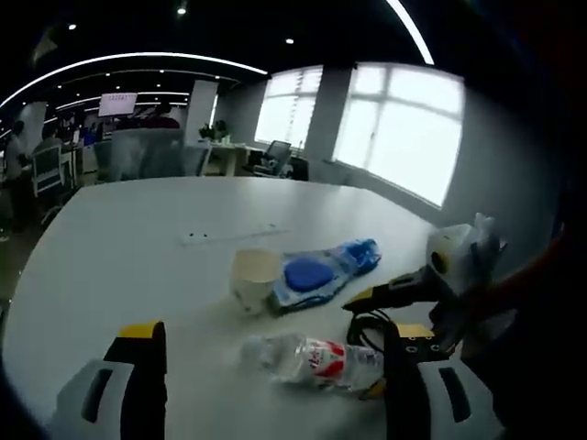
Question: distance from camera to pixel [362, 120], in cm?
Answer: 218.3cm

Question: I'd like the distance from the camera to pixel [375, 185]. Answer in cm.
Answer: 219.0cm

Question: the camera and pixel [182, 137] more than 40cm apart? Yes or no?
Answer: yes

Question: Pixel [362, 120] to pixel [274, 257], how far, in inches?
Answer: 106.0in

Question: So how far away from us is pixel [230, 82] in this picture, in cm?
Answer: 415.3cm

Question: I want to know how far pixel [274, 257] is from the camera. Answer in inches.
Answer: 10.9in

